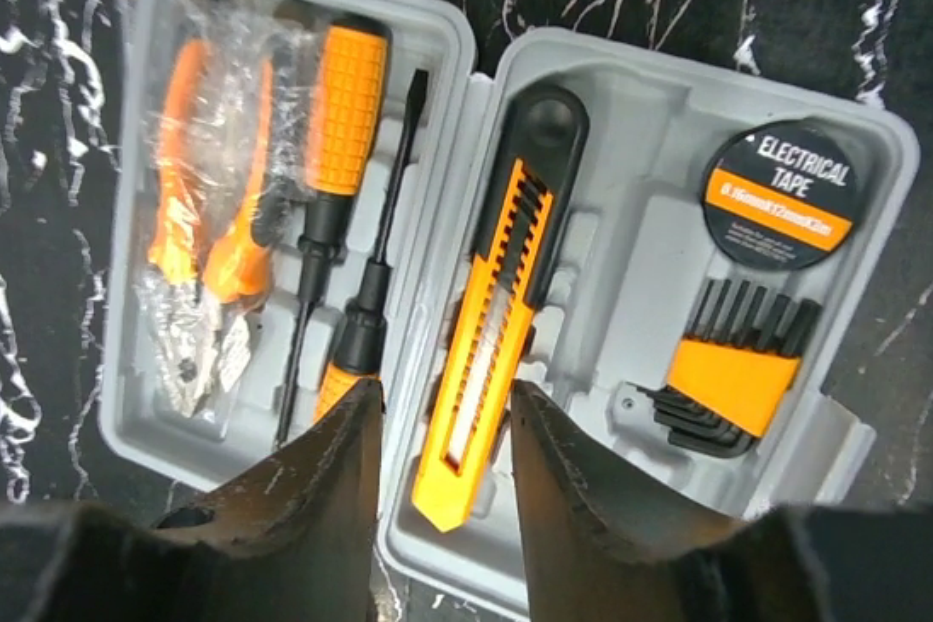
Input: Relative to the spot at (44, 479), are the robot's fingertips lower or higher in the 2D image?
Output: higher
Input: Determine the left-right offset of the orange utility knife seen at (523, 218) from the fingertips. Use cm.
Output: right: 2.4 centimetres
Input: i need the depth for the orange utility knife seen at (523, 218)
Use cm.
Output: 21.7 centimetres
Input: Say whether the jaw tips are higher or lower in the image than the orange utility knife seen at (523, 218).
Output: lower
